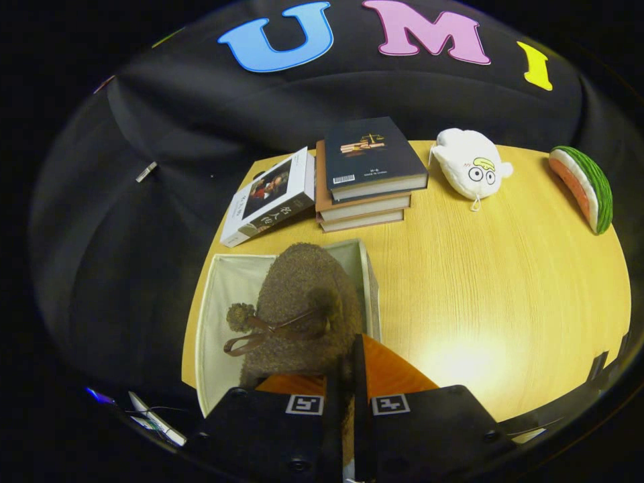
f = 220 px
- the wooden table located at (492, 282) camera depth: 28.2 cm
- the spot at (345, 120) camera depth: 59.0 cm
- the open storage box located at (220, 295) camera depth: 26.1 cm
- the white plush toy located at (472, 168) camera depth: 32.5 cm
